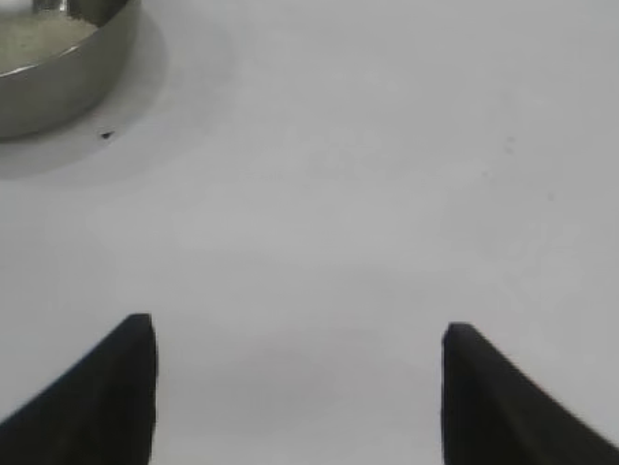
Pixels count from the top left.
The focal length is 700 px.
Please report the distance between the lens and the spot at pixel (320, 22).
48cm.
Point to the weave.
No weave in view.
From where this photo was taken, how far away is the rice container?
47cm.
